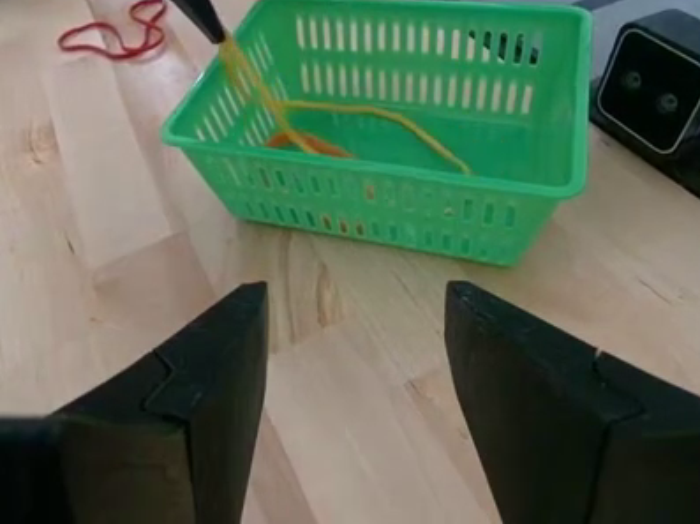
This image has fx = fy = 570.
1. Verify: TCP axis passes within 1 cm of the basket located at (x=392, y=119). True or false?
false
